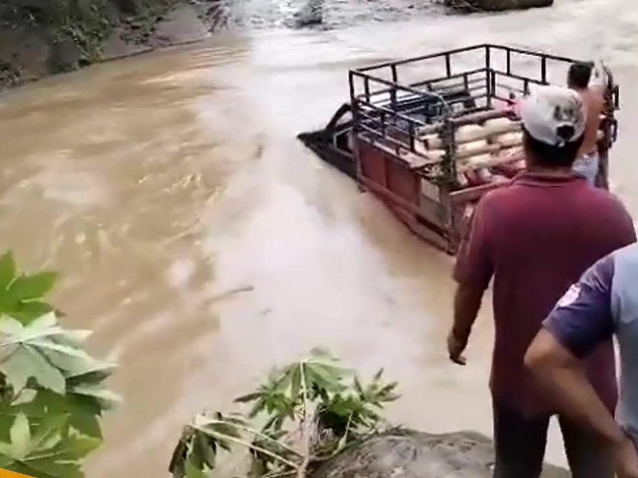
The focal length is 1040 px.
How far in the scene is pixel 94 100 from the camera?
17.3 meters

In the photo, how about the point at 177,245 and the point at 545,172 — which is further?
the point at 177,245

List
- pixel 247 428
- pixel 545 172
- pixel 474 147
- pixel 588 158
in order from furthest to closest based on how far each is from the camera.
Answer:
pixel 474 147 → pixel 588 158 → pixel 247 428 → pixel 545 172

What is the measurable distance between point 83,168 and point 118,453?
704 centimetres

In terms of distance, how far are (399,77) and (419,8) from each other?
806 cm

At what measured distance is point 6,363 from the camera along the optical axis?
6.60ft

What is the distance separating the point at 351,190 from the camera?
11.0 meters

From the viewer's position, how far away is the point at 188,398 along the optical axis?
726 centimetres

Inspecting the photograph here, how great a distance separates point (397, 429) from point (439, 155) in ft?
14.4

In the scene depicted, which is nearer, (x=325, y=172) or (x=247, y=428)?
(x=247, y=428)

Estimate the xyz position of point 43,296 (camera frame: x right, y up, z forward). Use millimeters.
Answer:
(-557, -116, 2128)

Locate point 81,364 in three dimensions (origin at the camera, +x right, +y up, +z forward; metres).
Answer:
(-0.47, -0.25, 2.07)

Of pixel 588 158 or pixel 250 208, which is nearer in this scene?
pixel 588 158

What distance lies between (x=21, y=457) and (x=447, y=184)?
6.85 meters

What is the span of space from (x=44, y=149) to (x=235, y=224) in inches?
183

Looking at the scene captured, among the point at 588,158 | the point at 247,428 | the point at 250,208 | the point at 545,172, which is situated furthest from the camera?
the point at 250,208

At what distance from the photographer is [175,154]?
13.4m

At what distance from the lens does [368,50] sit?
2087 cm

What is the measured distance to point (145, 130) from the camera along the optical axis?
14.8m

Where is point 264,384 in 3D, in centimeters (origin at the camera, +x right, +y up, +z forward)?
(-27, -72, 521)

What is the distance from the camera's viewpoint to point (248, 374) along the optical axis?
756 cm

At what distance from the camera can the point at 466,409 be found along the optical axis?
22.1ft

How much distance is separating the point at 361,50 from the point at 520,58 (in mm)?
3461
